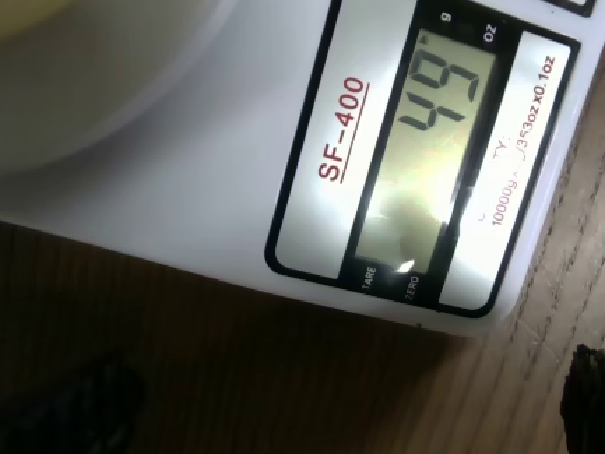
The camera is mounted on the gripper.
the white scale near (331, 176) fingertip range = 1.7 in
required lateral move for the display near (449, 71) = Right
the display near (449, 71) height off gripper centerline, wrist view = Up 2.3 in
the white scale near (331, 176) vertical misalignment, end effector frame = Up 1.5 in
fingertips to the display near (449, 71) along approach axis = 1.3 in
